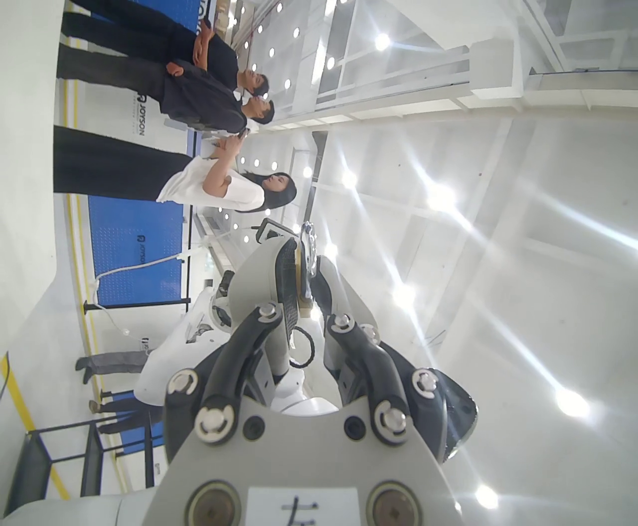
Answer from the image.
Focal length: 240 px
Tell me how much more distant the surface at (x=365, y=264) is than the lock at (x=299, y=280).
4.0 m.
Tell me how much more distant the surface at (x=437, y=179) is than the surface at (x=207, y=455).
3.1 m.
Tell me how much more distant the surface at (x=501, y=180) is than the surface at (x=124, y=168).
1.5 m.
